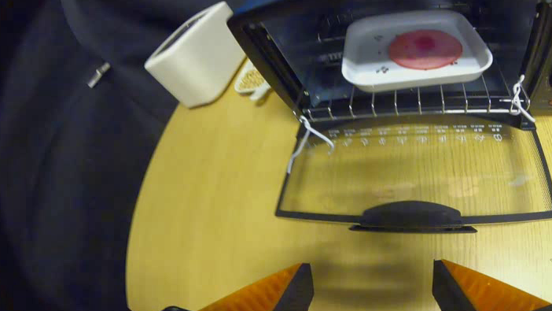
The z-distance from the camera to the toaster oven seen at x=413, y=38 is 22 centimeters.
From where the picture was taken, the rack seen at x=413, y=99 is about 22 centimeters away.
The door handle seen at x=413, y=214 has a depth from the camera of 19 centimeters.
